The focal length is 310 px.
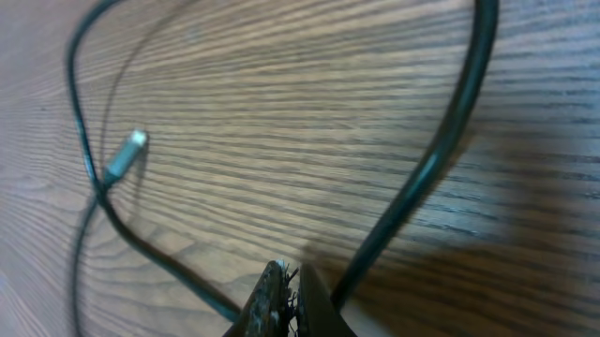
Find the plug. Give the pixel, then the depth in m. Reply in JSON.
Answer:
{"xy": [127, 153], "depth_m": 0.191}

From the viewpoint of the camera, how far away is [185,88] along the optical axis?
6.34 inches

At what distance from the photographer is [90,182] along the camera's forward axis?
0.722 feet

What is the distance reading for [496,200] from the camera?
3.15 inches

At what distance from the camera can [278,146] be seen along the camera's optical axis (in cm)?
12.3

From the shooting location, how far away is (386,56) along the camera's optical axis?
99 millimetres

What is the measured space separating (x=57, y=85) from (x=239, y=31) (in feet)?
0.75

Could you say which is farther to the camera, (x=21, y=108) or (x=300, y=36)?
(x=21, y=108)

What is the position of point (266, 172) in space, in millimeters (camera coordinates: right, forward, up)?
(-13, 126, -2)

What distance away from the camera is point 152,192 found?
173 millimetres

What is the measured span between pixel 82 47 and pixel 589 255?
1.044 feet

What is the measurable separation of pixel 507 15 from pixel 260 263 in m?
0.12

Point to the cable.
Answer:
(441, 149)

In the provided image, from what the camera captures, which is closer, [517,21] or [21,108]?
[517,21]

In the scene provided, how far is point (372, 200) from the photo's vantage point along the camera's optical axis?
9.9 centimetres

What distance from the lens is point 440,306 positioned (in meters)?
0.09

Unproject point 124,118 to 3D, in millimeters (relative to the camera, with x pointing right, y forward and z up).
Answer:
(-113, 197, 32)

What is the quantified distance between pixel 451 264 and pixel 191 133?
0.13 metres

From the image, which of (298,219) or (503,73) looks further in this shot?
(298,219)
